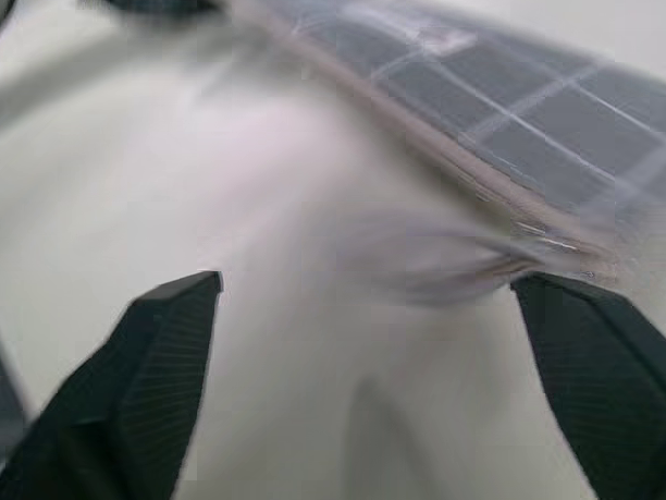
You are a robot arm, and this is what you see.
<question>What depth would a depth sensor at the camera report for the spot at 226,231?
A. 19cm B. 12cm C. 30cm D. 48cm</question>
<answer>A</answer>
<question>Range to the spot at 243,253?
A. 18cm B. 32cm</question>
<answer>A</answer>
<question>Guess how far the spot at 198,283 is from the lens.
A. 9cm B. 5cm</question>
<answer>A</answer>
